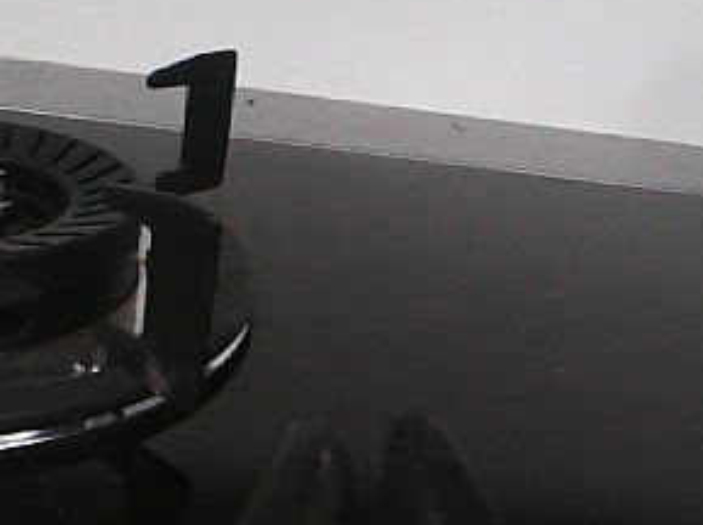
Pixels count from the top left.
- measured depth of the spot at (110, 173): 36 centimeters
- measured depth of the spot at (271, 49): 59 centimeters
- measured depth of the spot at (473, 501): 10 centimeters
- measured depth of the spot at (499, 15): 59 centimeters
- measured depth of the spot at (93, 115): 53 centimeters
- measured depth of the spot at (424, 113): 60 centimeters
- lens-to-spot at (441, 8) distance: 58 centimeters
